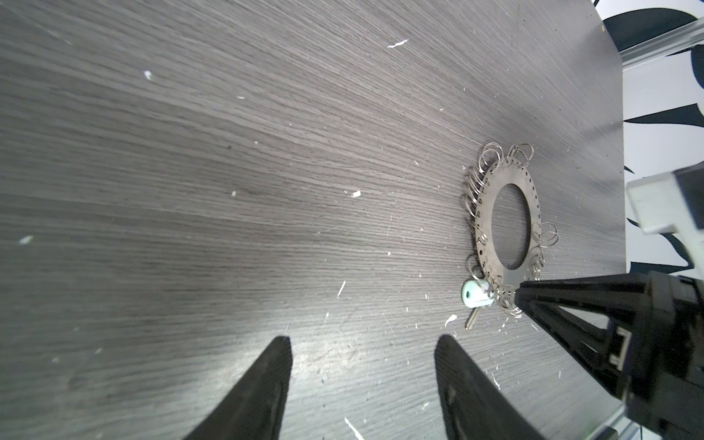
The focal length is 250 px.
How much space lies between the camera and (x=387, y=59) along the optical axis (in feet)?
0.599

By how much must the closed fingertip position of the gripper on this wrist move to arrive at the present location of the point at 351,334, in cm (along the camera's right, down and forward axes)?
(-0.6, 2.4, 6.4)

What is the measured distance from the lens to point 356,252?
0.531 feet

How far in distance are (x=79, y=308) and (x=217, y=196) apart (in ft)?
0.203

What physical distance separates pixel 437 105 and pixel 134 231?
0.707 ft

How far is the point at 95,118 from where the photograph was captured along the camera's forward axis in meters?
0.098

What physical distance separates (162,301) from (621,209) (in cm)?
77.7

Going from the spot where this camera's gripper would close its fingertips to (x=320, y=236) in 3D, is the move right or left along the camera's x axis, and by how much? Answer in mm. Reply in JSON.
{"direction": "left", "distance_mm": 23}

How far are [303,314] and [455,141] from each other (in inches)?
7.22

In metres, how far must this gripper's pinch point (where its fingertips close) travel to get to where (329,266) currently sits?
0.063

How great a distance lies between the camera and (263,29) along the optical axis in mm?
134

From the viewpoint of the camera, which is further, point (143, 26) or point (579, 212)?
point (579, 212)

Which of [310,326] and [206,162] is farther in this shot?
[310,326]

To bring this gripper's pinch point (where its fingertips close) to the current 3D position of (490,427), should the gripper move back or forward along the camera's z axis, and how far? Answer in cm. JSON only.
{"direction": "back", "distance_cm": 3.7}

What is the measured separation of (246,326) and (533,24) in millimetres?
451

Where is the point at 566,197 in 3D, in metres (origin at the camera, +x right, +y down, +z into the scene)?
(0.302, -0.017, 0.362)

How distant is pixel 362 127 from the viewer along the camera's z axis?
16.8 cm

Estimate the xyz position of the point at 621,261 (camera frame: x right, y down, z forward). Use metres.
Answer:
(0.545, 0.102, 0.514)

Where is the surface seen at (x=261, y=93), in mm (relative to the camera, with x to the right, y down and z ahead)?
(-54, -59, 133)

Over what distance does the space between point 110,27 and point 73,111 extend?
0.036m

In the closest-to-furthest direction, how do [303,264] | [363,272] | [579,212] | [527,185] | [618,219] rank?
[303,264], [363,272], [527,185], [579,212], [618,219]

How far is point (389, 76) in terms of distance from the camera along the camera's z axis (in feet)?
0.601

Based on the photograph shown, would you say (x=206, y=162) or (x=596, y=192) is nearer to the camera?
(x=206, y=162)

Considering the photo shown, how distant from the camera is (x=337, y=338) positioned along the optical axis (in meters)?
0.152

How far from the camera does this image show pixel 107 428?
0.319 feet

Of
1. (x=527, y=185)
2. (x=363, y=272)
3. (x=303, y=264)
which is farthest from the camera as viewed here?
(x=527, y=185)

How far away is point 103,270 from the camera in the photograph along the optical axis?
0.321 ft
